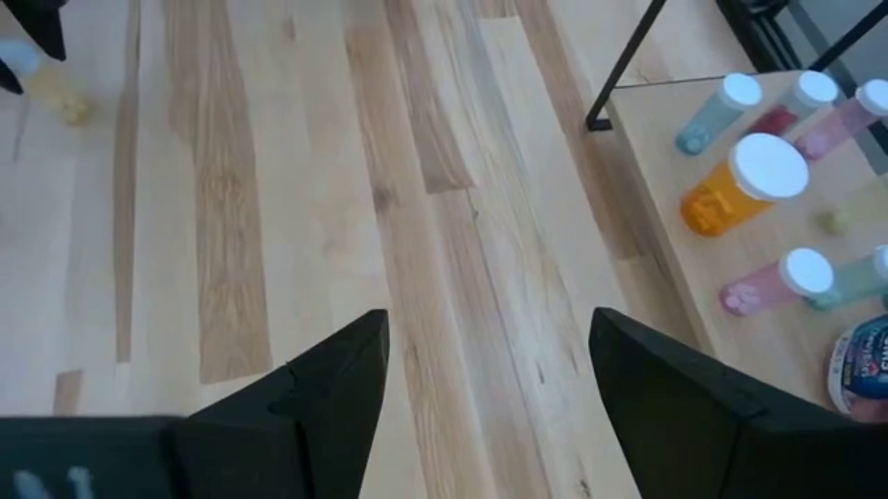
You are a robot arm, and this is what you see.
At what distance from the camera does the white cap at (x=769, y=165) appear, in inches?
approx. 10.5 in
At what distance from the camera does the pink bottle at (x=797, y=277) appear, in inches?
approx. 9.7 in
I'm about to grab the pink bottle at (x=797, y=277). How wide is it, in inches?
approx. 0.9 in
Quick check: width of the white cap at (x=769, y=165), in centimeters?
approx. 4.4 cm
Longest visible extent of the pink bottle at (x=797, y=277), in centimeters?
approx. 6.5 cm
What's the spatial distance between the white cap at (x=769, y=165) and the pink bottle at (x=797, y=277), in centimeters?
approx. 7.0 cm
